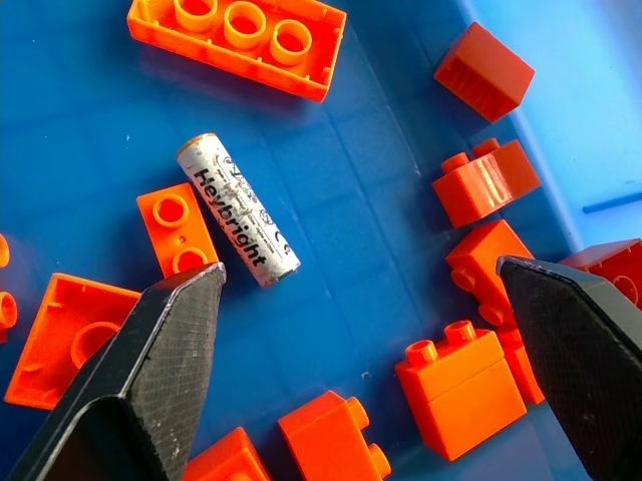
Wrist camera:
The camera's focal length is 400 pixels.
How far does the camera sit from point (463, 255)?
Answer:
Around 5.1 inches
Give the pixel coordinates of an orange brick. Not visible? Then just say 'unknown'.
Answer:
(176, 227)
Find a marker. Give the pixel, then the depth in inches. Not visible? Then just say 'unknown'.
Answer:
unknown
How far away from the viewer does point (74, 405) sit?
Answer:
Around 2.1 inches
